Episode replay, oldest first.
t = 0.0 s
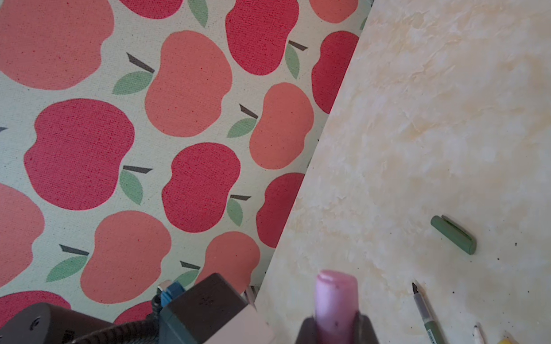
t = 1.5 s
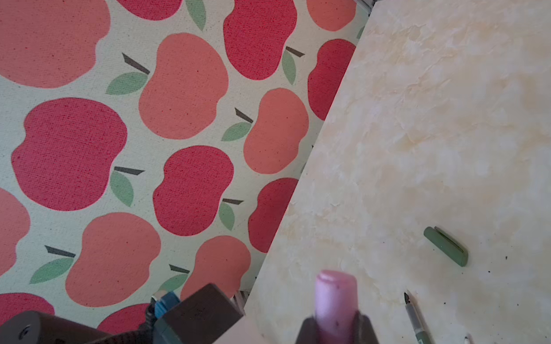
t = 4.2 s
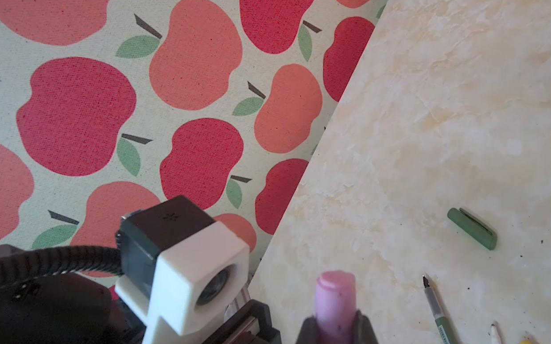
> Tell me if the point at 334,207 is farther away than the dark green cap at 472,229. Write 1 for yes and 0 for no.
1
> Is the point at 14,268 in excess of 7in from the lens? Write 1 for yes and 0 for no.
0
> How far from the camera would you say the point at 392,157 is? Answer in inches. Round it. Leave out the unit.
17
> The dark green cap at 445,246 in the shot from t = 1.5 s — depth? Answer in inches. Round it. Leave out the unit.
12
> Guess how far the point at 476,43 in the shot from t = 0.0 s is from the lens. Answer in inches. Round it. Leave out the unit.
13
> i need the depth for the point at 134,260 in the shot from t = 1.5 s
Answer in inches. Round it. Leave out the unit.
26
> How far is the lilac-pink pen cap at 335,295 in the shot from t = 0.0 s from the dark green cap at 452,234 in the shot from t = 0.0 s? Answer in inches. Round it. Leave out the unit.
11
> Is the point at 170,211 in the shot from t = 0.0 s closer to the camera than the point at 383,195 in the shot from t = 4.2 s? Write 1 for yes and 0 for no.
0
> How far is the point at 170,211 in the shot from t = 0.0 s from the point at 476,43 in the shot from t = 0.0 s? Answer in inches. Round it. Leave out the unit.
24
